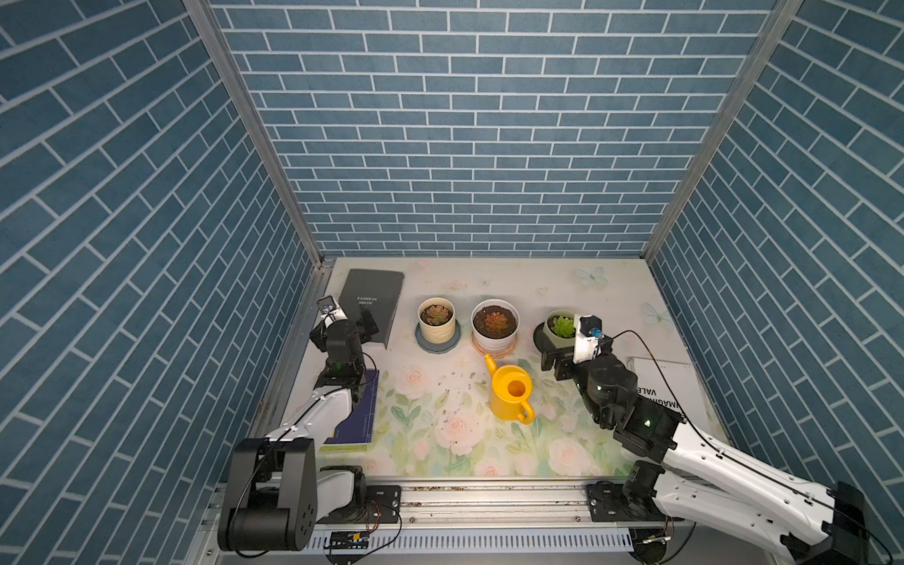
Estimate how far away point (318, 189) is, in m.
1.055
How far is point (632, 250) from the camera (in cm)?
126.6
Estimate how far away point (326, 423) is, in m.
0.538
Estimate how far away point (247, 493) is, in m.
0.414
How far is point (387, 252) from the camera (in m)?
1.260
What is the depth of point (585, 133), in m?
0.931
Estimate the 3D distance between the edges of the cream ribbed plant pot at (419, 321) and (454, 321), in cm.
9.8
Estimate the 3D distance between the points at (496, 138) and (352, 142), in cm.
39.4
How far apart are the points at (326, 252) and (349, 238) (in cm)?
11.9
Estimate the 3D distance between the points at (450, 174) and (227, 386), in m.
0.783
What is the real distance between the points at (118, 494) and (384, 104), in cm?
91.5
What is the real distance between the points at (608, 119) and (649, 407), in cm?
71.9
